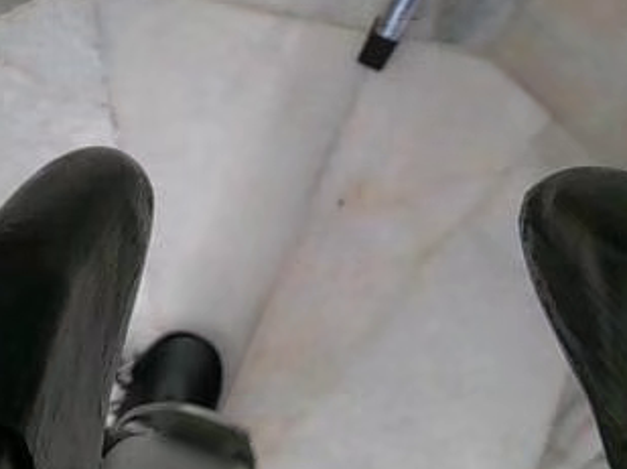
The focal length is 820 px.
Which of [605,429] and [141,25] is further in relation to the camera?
[141,25]

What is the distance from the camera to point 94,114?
608 mm

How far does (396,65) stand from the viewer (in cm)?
63.3

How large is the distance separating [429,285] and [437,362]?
0.06 metres

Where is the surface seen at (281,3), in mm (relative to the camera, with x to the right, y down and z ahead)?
(-25, -177, 622)

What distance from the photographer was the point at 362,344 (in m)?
0.63

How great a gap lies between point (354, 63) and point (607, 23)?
199 mm

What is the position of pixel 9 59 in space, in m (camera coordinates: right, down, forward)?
(-0.231, -0.134, 0.601)

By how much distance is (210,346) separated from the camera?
0.62 metres

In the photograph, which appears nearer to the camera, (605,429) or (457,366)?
(605,429)

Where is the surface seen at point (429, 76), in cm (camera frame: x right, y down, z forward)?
(8.8, -12.2, 63.6)

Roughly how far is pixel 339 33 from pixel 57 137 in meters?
0.23

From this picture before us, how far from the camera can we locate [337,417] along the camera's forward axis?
63.3cm

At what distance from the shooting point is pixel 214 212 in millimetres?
620

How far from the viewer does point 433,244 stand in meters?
0.64

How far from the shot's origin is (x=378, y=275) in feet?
2.08

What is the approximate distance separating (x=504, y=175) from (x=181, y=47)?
26.6 centimetres

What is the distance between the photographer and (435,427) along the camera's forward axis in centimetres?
64.1

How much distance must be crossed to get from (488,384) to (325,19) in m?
0.31

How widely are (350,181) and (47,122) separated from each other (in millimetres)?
235
